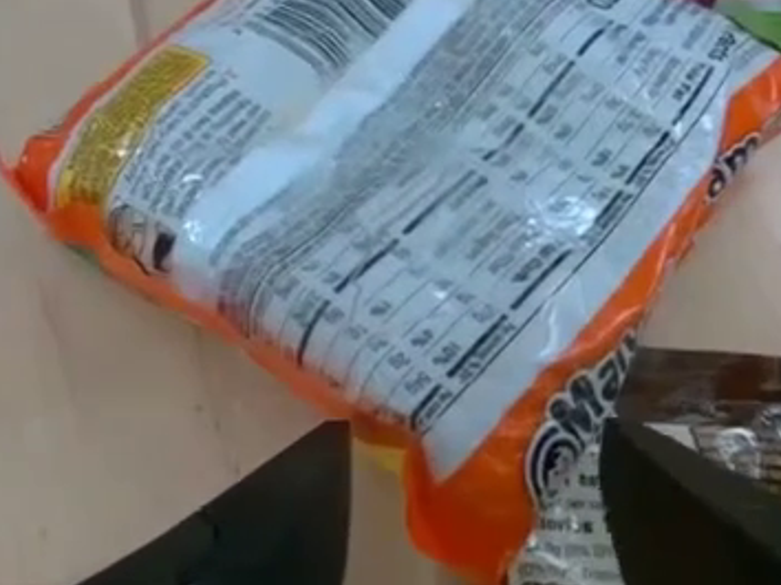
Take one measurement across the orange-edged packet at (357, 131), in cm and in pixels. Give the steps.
Actual span ≈ 10.0 cm
Edge pixels: (189, 16), (637, 323)
Span in pixels = √((637 - 189)² + (323 - 16)²) = 543 px
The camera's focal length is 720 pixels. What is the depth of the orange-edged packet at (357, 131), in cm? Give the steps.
Distance = focal length · actual span / span in pixels = 720 · 10.0 / 543 = 13.3 cm
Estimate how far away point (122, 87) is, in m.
0.129
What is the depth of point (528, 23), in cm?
13.5
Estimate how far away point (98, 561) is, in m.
0.122
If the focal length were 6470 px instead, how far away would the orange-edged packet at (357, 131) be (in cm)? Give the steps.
Distance = focal length · actual span / span in pixels = 6470 · 10.0 / 543 = 119.2 cm
